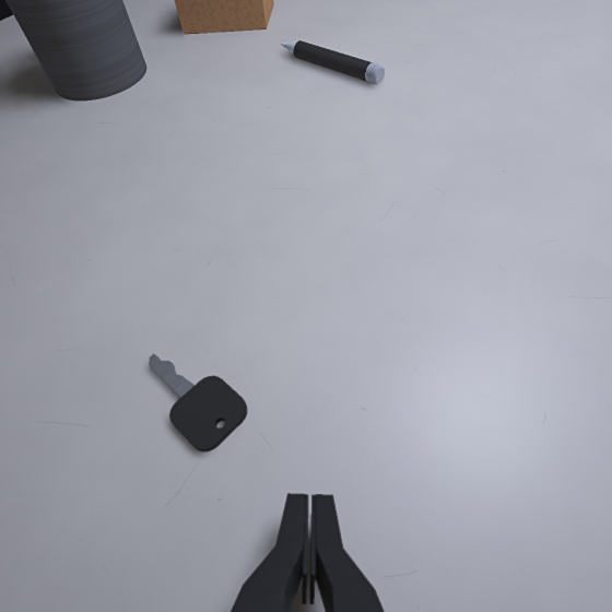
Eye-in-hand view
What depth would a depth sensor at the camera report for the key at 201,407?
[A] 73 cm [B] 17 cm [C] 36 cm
B
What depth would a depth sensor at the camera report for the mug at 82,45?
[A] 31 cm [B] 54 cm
A
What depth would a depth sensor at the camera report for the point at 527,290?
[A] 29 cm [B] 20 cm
B
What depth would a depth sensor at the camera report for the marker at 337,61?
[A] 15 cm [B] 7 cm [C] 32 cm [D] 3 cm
C
